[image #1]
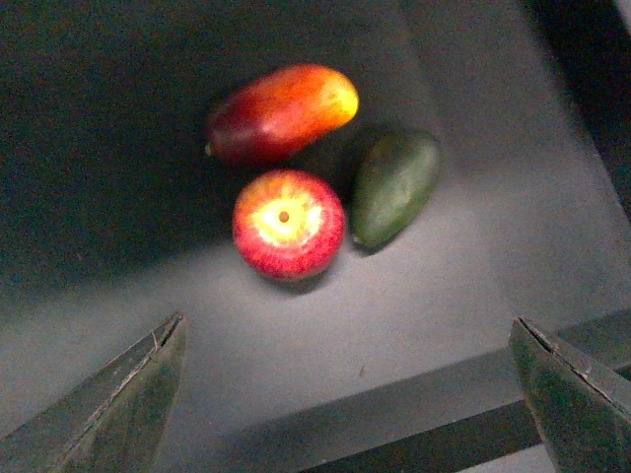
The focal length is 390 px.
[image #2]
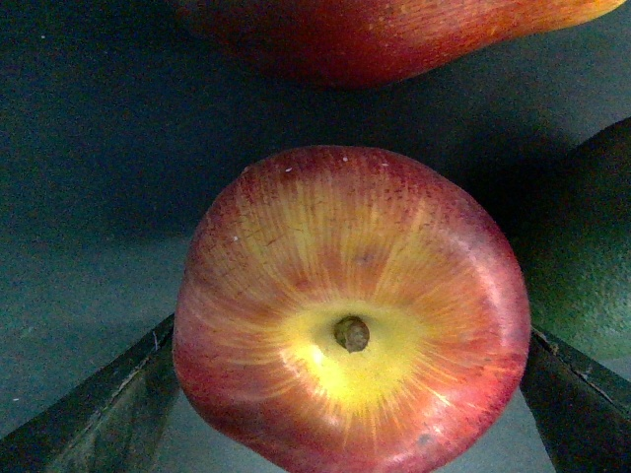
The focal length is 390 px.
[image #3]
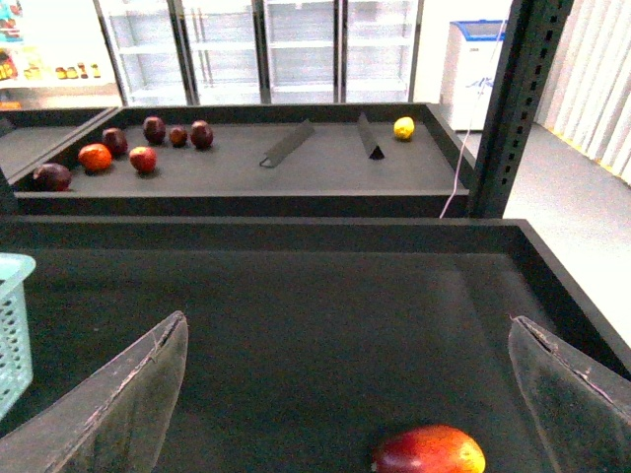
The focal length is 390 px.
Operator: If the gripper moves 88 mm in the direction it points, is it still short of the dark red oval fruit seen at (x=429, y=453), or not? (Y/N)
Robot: Y
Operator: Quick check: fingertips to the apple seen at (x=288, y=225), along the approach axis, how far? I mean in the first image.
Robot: 127 mm
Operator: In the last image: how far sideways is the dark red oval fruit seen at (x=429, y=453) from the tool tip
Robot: right 106 mm
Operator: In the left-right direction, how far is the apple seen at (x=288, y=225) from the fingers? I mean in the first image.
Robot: left 24 mm
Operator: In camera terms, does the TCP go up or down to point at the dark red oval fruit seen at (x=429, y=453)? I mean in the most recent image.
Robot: down
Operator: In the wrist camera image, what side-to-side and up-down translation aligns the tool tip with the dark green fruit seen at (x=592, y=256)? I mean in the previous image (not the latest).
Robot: right 50 mm, up 27 mm
